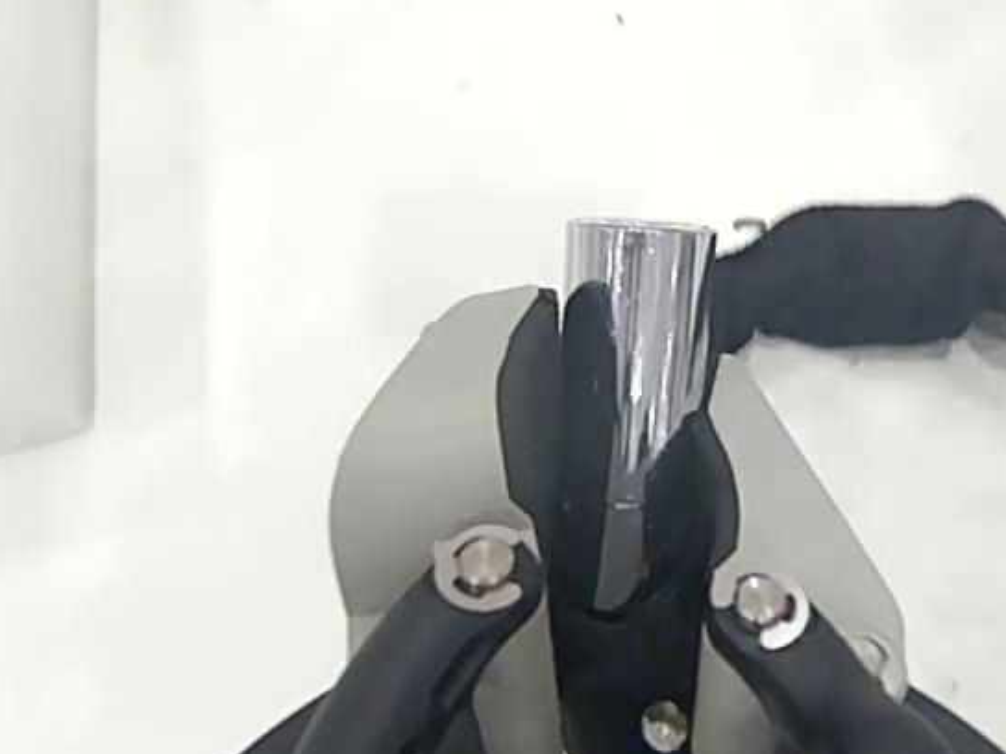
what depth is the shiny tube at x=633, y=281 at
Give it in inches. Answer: 4.4 in.
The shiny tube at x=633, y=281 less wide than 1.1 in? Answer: Yes.
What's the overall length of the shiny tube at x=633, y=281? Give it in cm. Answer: 4.8 cm.
